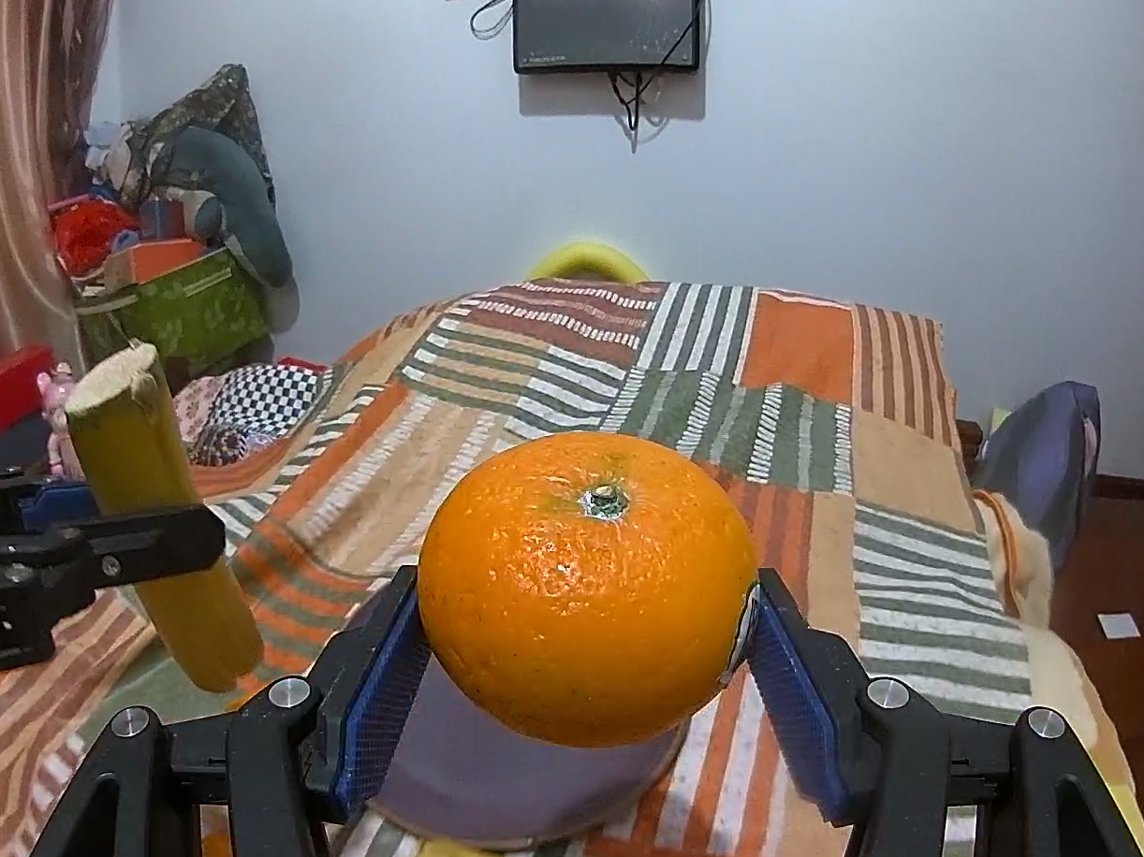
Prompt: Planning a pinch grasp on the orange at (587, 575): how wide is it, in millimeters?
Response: 57 millimeters.

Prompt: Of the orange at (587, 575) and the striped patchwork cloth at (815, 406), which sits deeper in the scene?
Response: The striped patchwork cloth.

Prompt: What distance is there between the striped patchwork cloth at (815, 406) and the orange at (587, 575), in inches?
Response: 18.4 inches.

